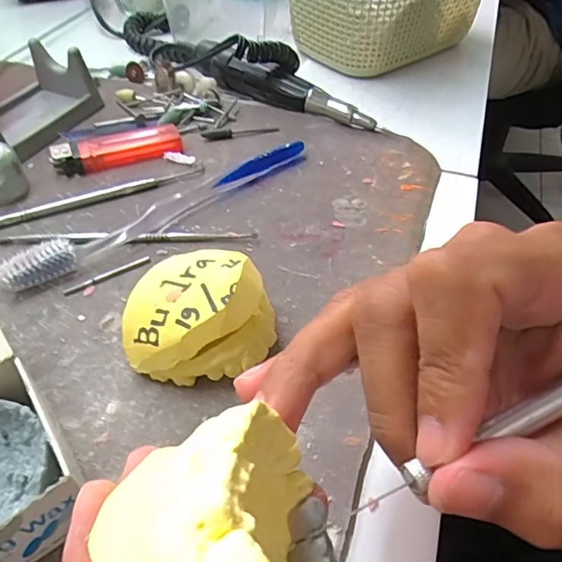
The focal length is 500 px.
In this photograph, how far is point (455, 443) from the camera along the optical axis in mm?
111

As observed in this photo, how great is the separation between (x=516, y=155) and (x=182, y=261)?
4.945 feet

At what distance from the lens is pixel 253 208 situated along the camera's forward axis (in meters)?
0.287

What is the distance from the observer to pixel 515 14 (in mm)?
1037

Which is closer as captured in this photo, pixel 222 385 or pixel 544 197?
pixel 222 385

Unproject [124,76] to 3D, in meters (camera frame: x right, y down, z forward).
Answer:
(-0.126, -0.165, 0.402)

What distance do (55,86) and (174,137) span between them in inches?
4.47

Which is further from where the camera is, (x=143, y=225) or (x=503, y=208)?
(x=503, y=208)

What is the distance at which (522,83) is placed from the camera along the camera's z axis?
1.095 metres

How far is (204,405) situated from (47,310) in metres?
0.093

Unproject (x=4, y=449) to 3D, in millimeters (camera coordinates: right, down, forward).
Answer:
(-97, 59, 175)

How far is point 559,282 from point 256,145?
9.69 inches

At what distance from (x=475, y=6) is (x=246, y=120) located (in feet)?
0.766

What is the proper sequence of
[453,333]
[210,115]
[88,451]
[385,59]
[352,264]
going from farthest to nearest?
1. [385,59]
2. [210,115]
3. [352,264]
4. [88,451]
5. [453,333]

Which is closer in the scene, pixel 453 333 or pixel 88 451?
pixel 453 333

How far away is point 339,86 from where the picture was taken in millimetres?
406

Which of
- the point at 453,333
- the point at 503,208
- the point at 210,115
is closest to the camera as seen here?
the point at 453,333

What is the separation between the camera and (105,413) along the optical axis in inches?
7.84

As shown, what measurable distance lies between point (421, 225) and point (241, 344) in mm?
134

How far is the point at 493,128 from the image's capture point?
121.1 cm

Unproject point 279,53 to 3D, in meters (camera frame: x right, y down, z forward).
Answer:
(-0.001, -0.161, 0.353)

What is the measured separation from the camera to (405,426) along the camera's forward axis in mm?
121

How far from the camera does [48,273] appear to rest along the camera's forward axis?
242 mm
